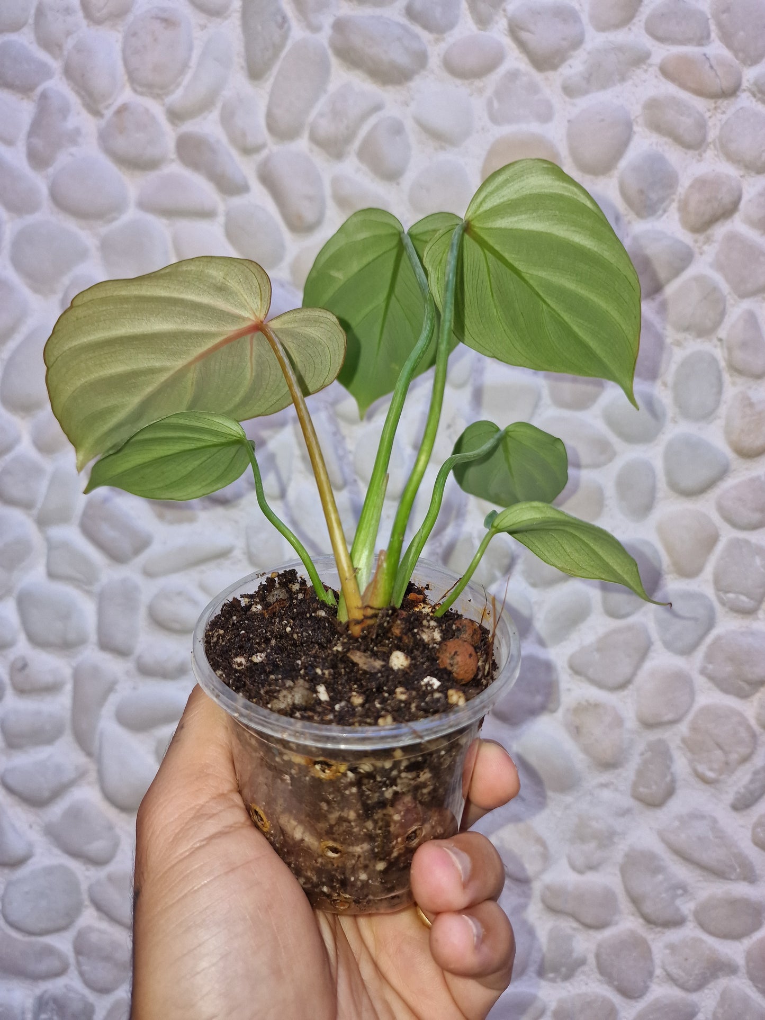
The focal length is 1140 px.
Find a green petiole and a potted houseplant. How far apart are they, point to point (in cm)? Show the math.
Green petiole: at (431, 420), depth ≈ 30.6 cm
Potted houseplant: at (361, 619), depth ≈ 30.2 cm
Difference in the image plane ≈ 5.6 cm
Depth difference = 30.6 - 30.2 = 0.4 cm
Straight-line distance = √(difference in the image plane² + depth difference²) = √(5.6² + 0.4²) = 5.6 cm
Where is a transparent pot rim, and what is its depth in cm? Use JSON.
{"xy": [363, 733], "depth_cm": 27.1}
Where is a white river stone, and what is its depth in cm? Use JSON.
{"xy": [297, 88], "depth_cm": 45.1}
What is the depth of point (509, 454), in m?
0.338
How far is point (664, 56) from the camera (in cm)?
43.8
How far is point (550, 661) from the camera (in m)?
0.498
